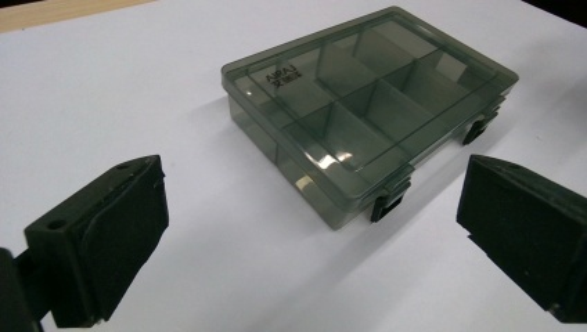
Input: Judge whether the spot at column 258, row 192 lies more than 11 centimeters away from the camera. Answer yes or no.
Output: yes
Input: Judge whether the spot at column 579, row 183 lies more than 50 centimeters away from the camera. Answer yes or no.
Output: no
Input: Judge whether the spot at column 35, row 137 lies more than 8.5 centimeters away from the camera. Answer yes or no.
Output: yes
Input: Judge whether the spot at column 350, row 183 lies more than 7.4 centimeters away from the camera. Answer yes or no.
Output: yes
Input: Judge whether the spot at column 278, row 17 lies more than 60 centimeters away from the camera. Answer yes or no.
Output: no
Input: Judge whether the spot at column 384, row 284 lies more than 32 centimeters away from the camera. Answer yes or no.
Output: no
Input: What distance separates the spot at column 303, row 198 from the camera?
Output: 21 centimeters
